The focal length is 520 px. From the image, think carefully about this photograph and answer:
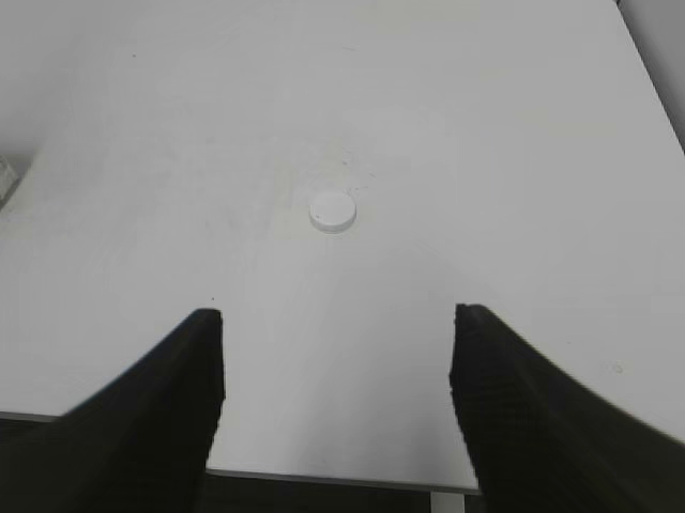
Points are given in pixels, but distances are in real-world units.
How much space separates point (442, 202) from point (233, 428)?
0.806 ft

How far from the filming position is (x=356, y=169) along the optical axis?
0.472 meters

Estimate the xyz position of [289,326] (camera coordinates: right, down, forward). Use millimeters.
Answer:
(-40, 64, 376)

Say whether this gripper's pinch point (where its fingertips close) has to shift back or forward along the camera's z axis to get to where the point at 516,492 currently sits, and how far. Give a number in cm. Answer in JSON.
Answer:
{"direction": "back", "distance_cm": 3.6}

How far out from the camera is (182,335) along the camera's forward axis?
0.335 feet

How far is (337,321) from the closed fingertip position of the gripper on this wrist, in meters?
0.261

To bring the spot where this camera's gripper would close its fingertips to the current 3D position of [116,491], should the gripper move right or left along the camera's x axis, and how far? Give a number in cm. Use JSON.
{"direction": "left", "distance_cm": 2.7}

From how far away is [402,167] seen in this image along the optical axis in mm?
475

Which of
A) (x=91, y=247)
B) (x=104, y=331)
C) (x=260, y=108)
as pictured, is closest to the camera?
(x=104, y=331)

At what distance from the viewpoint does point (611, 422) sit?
0.074m

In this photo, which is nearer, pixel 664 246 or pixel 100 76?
pixel 664 246

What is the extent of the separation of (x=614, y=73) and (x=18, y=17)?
2.167ft

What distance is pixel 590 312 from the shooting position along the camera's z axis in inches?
15.38

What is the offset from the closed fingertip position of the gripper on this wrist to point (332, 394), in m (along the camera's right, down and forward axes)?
(-0.007, 0.079, 0.226)

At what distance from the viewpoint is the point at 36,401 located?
1.111ft

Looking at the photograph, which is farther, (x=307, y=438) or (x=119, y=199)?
(x=119, y=199)

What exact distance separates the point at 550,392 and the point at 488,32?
597 millimetres

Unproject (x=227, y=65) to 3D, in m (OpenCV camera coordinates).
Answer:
(-0.124, -0.181, 0.555)

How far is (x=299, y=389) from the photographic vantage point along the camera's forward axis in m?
0.348

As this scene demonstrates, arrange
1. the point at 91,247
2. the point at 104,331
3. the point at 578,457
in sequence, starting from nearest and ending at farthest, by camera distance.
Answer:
the point at 578,457 < the point at 104,331 < the point at 91,247

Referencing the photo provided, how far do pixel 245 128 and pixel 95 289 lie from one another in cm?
20.0

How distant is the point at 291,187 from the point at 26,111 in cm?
27.2

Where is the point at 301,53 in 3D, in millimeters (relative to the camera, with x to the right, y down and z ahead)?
(-47, -199, 571)

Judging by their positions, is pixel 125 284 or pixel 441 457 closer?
pixel 441 457

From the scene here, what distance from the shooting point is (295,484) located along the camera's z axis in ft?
1.078

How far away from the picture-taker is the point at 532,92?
1.783 feet

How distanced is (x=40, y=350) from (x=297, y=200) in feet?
0.712
